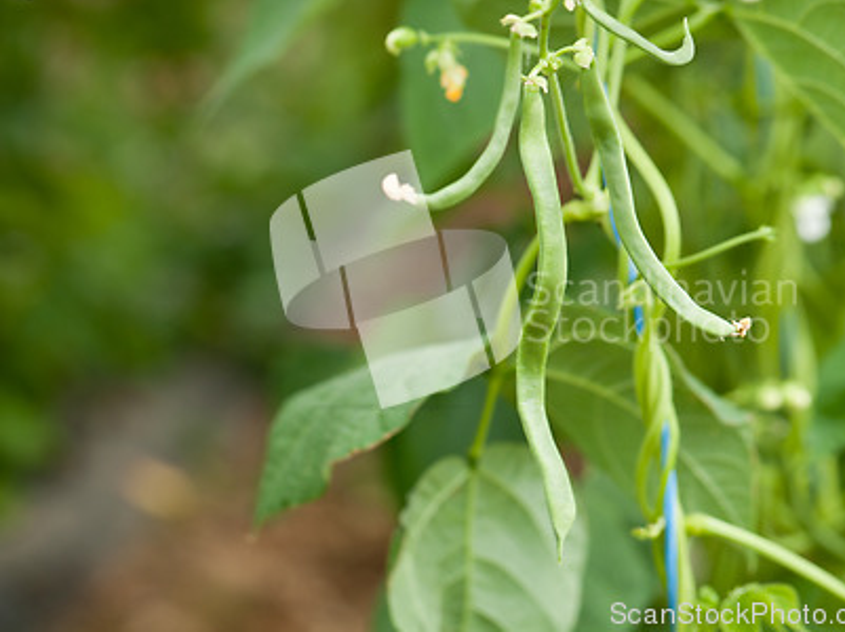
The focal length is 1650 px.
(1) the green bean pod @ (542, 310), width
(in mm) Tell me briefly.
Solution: 8 mm or so.
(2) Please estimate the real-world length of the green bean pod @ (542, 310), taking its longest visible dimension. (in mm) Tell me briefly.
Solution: About 113 mm.
